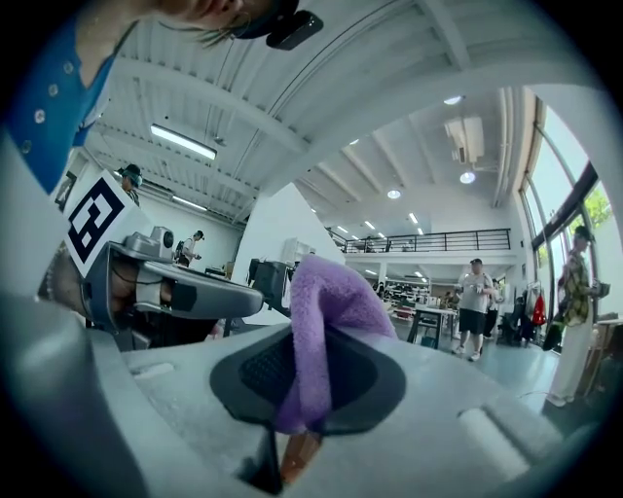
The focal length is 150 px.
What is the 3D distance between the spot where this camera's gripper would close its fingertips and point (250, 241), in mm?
3190

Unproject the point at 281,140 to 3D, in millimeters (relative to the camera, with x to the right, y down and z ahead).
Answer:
(-413, -1422, 1624)

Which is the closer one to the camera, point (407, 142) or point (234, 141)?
point (234, 141)

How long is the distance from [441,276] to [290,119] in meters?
6.639

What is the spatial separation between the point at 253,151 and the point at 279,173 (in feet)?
1.966

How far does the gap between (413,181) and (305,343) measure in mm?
6728

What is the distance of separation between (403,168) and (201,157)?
6.113 meters

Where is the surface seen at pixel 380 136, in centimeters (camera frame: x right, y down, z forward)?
(205.6, -351.8, 365.3)

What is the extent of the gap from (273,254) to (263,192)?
58.43 inches

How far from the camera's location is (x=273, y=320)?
1126 mm

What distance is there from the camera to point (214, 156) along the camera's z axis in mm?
1769

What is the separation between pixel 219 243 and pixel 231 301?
18.433ft

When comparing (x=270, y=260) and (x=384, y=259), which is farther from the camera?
(x=384, y=259)

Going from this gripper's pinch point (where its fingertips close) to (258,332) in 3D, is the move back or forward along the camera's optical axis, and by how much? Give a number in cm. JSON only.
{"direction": "back", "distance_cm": 2.5}

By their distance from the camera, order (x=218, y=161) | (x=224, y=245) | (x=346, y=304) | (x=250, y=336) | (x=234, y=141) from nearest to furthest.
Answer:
(x=250, y=336) < (x=346, y=304) < (x=234, y=141) < (x=218, y=161) < (x=224, y=245)

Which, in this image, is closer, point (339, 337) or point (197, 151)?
point (339, 337)

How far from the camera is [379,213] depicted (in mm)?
6225

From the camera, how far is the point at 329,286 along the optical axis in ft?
0.297

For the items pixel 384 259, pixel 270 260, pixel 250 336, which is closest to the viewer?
pixel 250 336

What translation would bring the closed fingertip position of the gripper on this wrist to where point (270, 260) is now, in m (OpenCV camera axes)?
(-1.044, 0.194, 3.349)

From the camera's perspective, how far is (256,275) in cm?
271.6

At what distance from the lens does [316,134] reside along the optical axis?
1673mm

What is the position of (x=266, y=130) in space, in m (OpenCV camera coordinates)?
(-0.593, -1.492, 1.491)

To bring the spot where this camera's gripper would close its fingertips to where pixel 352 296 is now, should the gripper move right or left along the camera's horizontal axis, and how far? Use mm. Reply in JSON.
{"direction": "right", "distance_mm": 33}

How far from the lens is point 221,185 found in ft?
10.956

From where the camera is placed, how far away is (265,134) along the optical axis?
1.765 metres

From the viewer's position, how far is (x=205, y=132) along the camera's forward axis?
168.6 centimetres
